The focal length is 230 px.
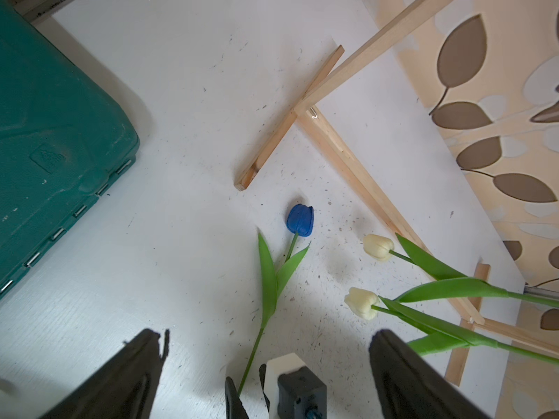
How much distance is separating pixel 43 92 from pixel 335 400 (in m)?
0.495

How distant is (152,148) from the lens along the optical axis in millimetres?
255

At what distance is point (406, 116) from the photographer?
485 mm

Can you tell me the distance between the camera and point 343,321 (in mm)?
384

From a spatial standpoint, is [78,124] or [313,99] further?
[313,99]

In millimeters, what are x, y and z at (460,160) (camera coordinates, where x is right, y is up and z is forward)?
(434, 110, 585)

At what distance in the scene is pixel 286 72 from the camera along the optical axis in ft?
1.135

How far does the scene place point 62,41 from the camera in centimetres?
21.9

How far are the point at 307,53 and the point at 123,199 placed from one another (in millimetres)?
328

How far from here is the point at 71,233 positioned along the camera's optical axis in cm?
21.7

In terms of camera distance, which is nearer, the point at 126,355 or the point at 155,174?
the point at 126,355

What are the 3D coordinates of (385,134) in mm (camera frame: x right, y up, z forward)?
(198, 132, 452)

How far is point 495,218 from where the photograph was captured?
0.654m

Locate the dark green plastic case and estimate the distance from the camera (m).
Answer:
[24, 145], 0.167 m

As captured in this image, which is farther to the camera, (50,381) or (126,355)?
(50,381)

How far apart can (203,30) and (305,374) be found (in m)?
0.373

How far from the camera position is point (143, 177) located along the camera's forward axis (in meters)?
0.250

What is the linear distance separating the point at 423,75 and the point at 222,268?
1.733 feet
